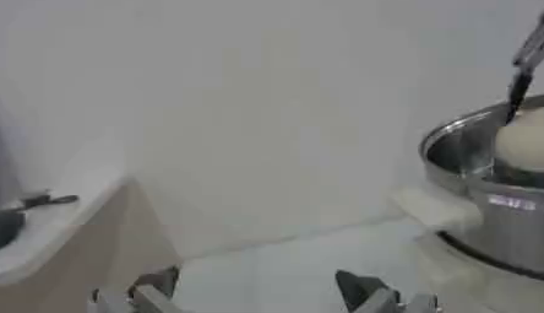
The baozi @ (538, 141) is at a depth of 448 millimetres.
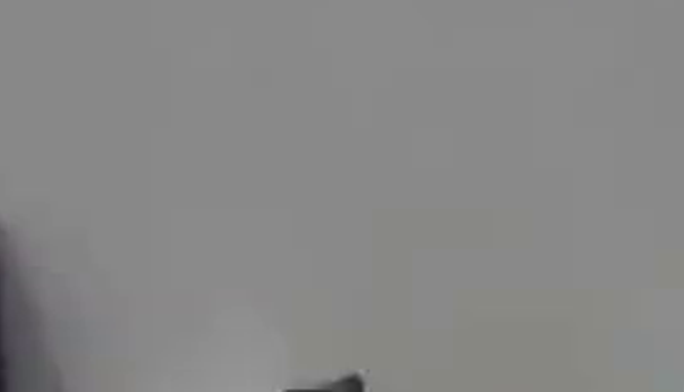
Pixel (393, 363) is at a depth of 767 millimetres.
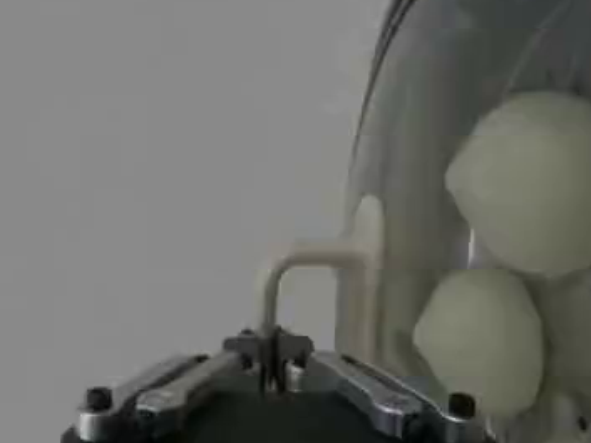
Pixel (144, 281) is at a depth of 532 millimetres.
